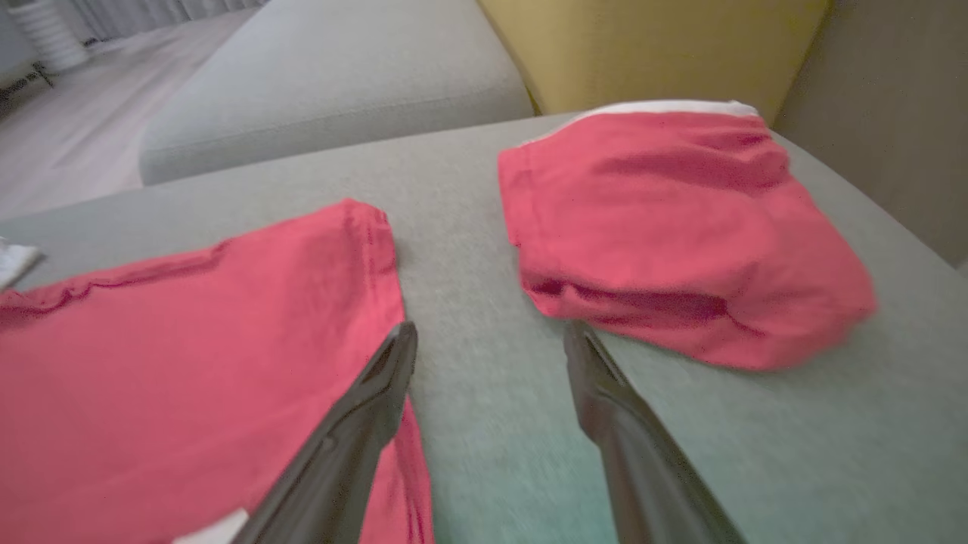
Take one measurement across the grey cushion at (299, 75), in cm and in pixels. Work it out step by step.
Real size ≈ 49.2 cm
Edge pixels: (171, 99), (498, 40)
Size in pixels = √((498 - 171)² + (99 - 40)²) = 332 px
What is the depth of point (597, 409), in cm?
8.1
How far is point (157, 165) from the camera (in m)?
0.465
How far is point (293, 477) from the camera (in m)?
0.062
